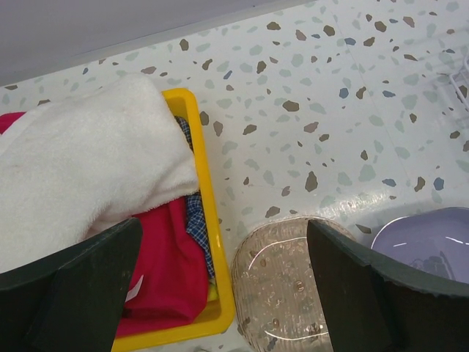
1. In a selfie-style mirrored version of this photo, is the dish rack at (456, 77) on the left side?
yes
2. Left or right: which direction should I push the lilac plate at (429, 241) to close its gap with the photo's centre line?
left
